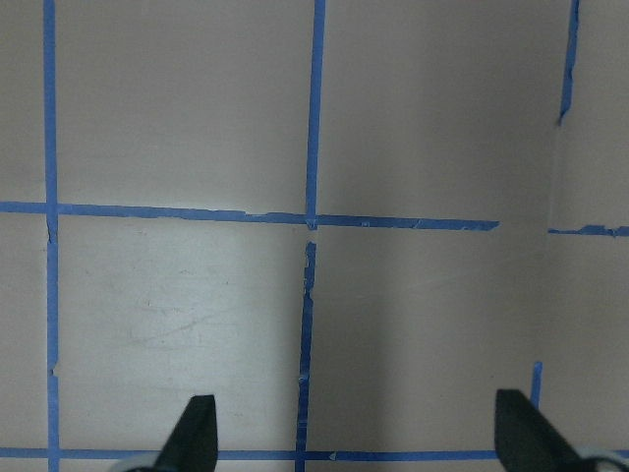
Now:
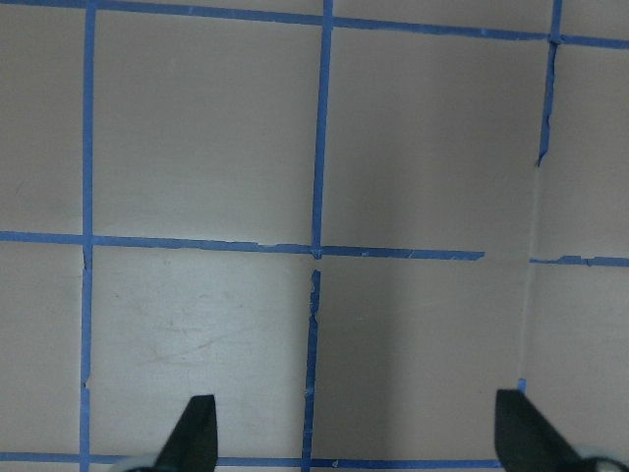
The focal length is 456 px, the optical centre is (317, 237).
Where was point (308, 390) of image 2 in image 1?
[302, 376]
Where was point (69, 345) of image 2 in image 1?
[33, 327]
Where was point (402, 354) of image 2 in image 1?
[407, 336]
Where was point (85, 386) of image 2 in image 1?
[53, 374]
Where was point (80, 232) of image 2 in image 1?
[43, 200]
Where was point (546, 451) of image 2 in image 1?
on the gripper
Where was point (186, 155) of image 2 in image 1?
[162, 112]
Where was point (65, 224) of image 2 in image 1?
[26, 191]
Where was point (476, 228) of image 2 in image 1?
[489, 195]
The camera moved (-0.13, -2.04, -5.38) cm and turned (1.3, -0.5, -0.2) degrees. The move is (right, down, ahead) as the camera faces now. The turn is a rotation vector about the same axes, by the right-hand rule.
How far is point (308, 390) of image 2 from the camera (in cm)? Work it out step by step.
Same point in image 1: (302, 376)
Lens distortion: small
With the camera's turn undone = (302, 376) rotated by (-1.3, 0.5, 0.2) degrees = (305, 387)
Parallax in x = 305 − 308 = -3 px, too small to triangulate
Depth by eye ≈ 50.5 cm
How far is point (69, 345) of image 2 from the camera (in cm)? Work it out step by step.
Same point in image 1: (33, 327)
Lens distortion: small
With the camera's turn undone = (33, 327) rotated by (-1.3, 0.5, 0.2) degrees = (37, 336)
Parallax in x = 37 − 69 = -32 px
Pixels from centre = 37 − 317 = -280 px
Depth = (focal length × move right − pixels from centre × move ahead) / parallax = (456 × (-0.13) − (-280) × (-5.38)) / (-32) = (-59.28 − 1506.4) / (-32) = -1565.68 / (-32) = 48.9 cm
